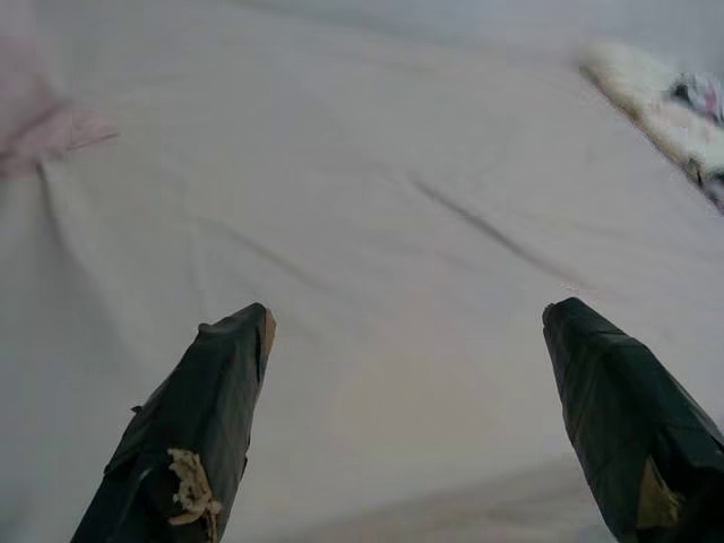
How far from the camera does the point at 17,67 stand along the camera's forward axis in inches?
16.87

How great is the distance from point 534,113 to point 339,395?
700 millimetres

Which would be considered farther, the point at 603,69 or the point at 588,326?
the point at 603,69

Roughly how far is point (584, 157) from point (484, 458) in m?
0.62

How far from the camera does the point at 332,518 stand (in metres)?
0.34

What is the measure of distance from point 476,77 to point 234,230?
0.63 meters

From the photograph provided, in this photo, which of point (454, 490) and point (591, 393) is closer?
point (591, 393)

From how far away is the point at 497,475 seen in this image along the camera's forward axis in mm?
404

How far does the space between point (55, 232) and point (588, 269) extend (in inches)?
24.50

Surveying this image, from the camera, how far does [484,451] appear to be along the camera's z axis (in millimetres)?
410

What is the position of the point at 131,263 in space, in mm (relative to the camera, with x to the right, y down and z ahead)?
(-216, 0, 419)

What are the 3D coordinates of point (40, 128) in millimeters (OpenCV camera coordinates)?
(-317, -131, 441)

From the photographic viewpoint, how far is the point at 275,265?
46.2 cm

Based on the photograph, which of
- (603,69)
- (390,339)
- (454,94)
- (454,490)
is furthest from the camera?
(603,69)

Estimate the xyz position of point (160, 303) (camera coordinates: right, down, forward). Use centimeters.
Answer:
(-18.1, 3.6, 40.1)

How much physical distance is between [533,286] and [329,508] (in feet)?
1.17

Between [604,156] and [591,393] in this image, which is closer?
[591,393]

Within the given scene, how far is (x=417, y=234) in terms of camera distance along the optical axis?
0.56 m

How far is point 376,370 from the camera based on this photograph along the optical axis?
42.2cm

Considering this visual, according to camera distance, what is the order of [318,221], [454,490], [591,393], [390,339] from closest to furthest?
1. [591,393]
2. [454,490]
3. [390,339]
4. [318,221]

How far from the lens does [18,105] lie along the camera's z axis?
41.6 cm

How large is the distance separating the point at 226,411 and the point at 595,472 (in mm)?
63

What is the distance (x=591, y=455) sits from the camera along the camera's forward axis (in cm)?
8.0
